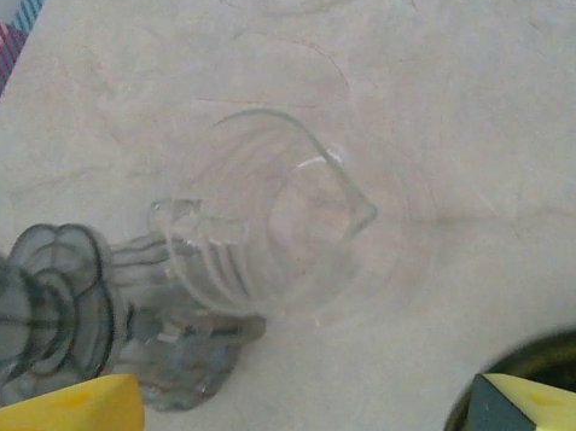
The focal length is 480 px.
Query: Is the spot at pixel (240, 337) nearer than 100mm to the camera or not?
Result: no
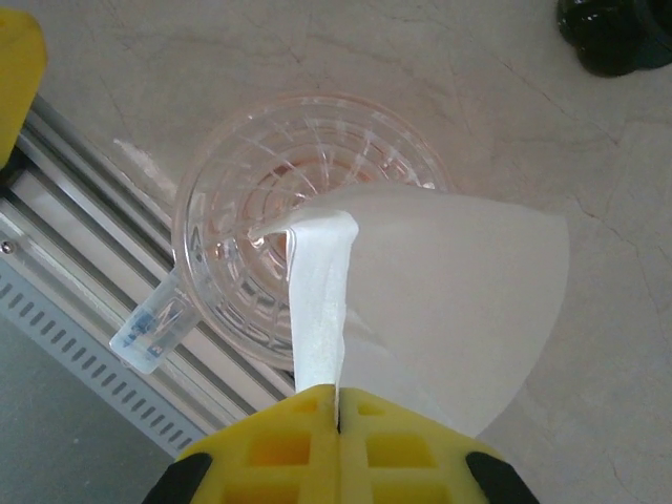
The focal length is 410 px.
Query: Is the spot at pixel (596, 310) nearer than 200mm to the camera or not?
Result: no
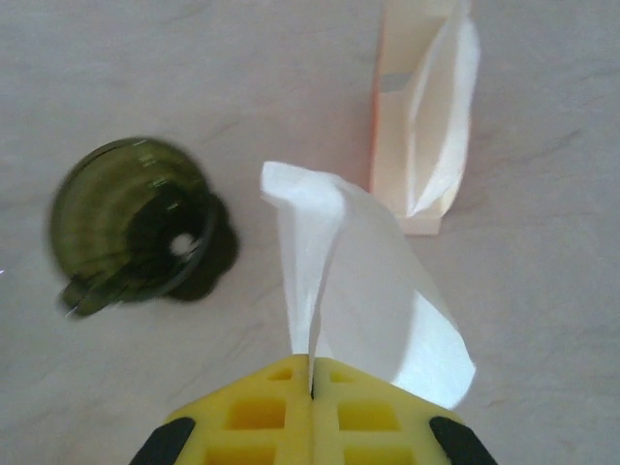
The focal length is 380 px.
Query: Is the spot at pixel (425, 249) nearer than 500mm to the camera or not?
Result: yes
